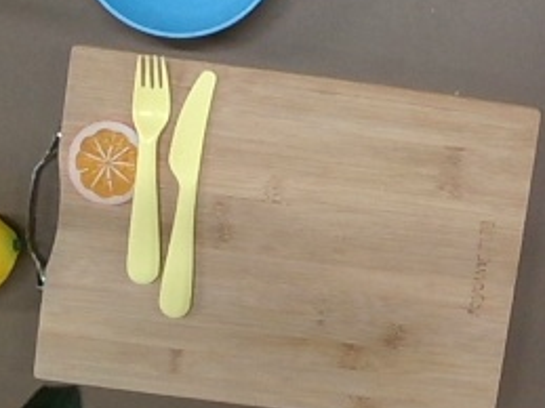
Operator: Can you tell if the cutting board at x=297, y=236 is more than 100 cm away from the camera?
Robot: no
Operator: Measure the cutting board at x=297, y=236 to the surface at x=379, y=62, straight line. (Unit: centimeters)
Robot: approx. 13.6 cm
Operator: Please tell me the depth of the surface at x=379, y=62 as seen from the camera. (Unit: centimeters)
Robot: approx. 56.9 cm
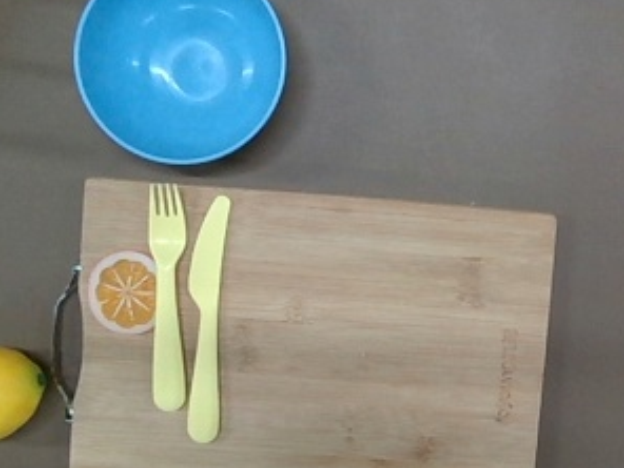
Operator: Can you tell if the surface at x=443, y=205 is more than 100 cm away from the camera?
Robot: no
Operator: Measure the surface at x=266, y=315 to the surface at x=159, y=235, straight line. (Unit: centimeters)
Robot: approx. 9.2 cm
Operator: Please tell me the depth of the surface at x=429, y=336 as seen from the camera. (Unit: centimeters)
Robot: approx. 57.6 cm
